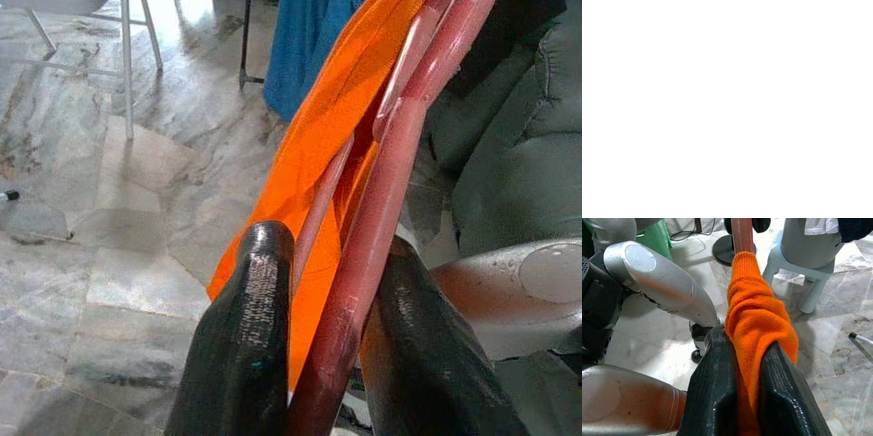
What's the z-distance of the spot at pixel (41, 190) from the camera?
roughly 991 mm
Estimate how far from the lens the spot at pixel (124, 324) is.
roughly 825 mm
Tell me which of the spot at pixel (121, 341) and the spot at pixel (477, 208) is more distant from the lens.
the spot at pixel (477, 208)
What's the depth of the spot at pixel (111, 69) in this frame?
roughly 1346 mm
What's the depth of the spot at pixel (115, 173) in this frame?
roughly 1059 mm
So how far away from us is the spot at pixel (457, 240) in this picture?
roughly 1109 mm
